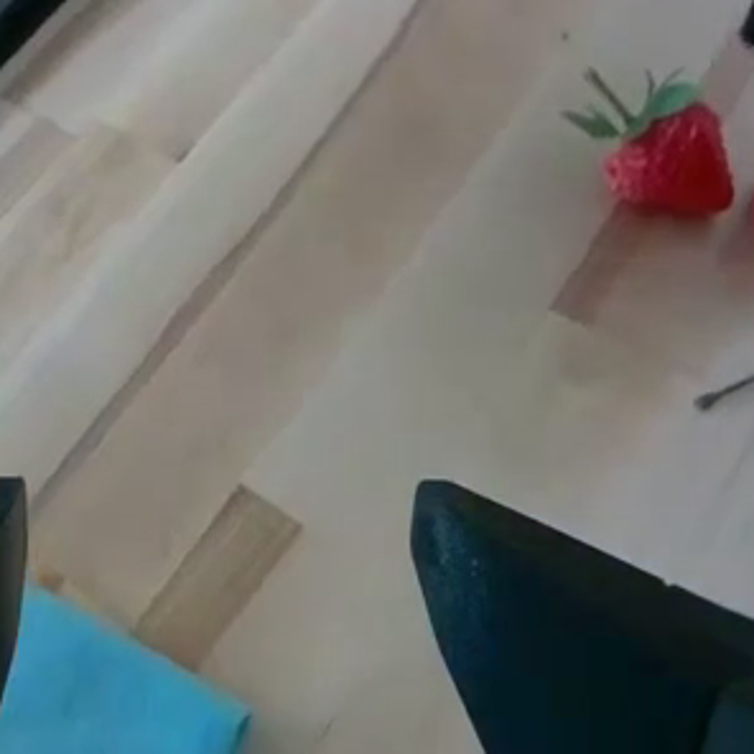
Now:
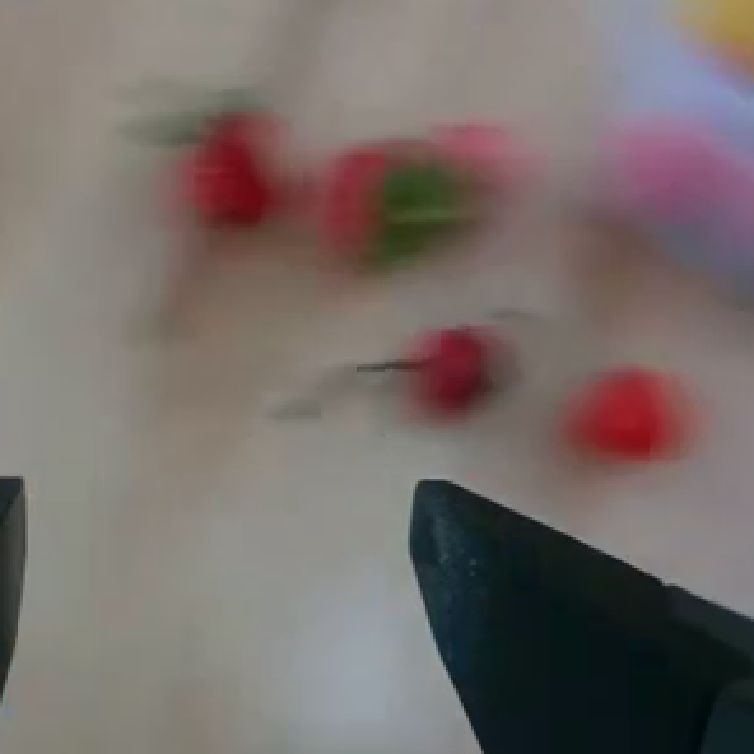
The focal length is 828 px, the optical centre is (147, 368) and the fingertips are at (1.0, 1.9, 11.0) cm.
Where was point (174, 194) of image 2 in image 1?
[602, 182]
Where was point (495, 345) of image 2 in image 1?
out of view
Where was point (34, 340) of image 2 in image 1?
[454, 302]
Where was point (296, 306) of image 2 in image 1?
[720, 303]
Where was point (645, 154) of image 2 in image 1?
out of view
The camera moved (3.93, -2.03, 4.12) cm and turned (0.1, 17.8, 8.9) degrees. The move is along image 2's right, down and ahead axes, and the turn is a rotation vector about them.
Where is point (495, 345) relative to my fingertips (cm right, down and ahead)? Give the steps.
In image 1: out of view, so can't triangulate
Depth by eye: about 20.7 cm
Right of the camera = (x - centre x) * depth / focal length = (495 - 147) * 20.7 / 828 = 8.7 cm
Down from the camera = (y - centre y) * depth / focal length = (345 - 368) * 20.7 / 828 = -0.6 cm
From the fingertips = (right, down, depth) - fingertips = (8.7, -0.6, 20.7) - (1.0, 1.9, 11.0) = (7.7, -2.5, 9.7) cm
Between the fingers? no
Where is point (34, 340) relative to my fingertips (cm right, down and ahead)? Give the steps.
In image 1: (454, 302)
Lens distortion: small
With the camera's turn undone = (454, 302) rotated by (-0.1, -17.8, -8.9) degrees = (172, 283)
Disparity in x = 172 - 34 = 138 px
Pixels from centre = 172 - 147 = 25 px
Depth = (focal length * move right - pixels from centre * move ahead) / disparity = (828 * 3.93 - 25 * 4.12) / 138 = (3254.04 - 103) / 138 = 3151.04 / 138 = 22.8 cm
Right of the camera = (x - centre x) * depth / focal length = (34 - 147) * 22.8 / 828 = -3.1 cm
Down from the camera = (y - centre y) * depth / focal length = (340 - 368) * 22.8 / 828 = -0.8 cm
From the fingertips = (right, down, depth) - fingertips = (-3.1, -0.8, 22.8) - (1.0, 1.9, 11.0) = (-4.1, -2.7, 11.8) cm
Between the fingers? no
